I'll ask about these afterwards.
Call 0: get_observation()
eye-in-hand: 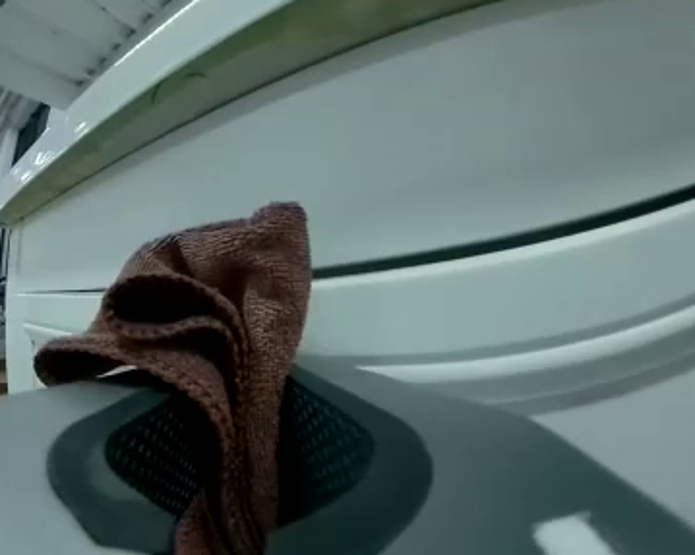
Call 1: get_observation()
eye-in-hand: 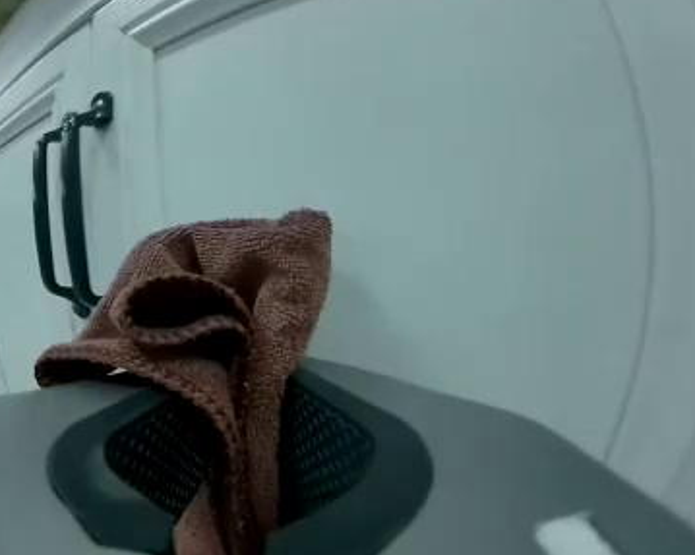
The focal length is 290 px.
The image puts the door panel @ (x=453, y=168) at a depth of 9.1 cm.
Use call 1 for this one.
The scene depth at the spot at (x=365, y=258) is 10.2 cm.
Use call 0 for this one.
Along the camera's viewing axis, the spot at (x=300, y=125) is 11.8 cm out.
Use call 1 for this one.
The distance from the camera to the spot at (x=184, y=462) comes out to 7.7 cm.
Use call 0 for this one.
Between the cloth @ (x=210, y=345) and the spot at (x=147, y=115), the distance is 13.7 cm.
